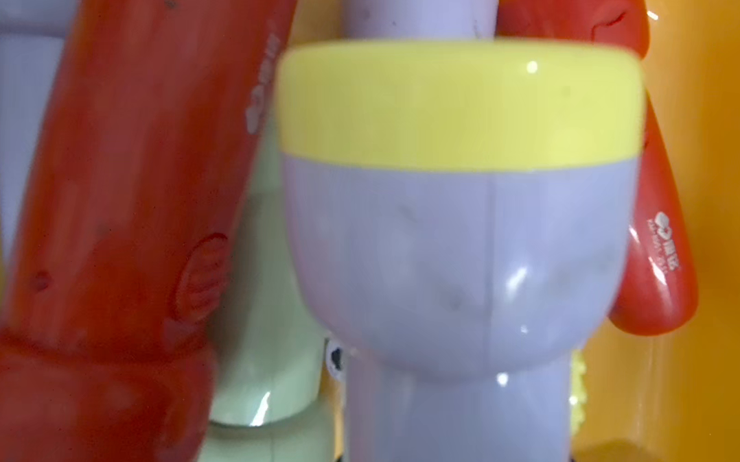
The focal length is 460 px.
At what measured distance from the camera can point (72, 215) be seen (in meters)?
0.099

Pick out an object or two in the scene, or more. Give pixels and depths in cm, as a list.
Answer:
- pale green flashlight (263,362): 12.9 cm
- red flashlight (144,164): 9.9 cm

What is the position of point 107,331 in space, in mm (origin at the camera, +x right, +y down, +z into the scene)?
(-47, 18, 99)

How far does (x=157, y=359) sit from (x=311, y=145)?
63 millimetres

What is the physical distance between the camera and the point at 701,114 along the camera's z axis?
6.38 inches

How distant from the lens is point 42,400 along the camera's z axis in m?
0.094

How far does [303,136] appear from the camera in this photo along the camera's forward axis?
0.064 metres

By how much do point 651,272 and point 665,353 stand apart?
0.069m

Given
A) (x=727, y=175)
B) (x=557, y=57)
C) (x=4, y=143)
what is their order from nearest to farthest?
1. (x=557, y=57)
2. (x=4, y=143)
3. (x=727, y=175)

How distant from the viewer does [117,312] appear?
0.325 ft

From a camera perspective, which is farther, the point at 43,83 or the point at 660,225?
the point at 660,225

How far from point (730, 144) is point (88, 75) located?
7.72 inches

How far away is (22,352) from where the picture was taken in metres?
0.097

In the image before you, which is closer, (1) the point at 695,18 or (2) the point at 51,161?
(2) the point at 51,161

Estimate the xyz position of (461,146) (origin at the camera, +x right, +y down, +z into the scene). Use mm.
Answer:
(11, -9, 52)

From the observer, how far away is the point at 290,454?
133 mm

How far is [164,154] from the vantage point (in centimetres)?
10.0

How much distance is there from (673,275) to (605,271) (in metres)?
0.110
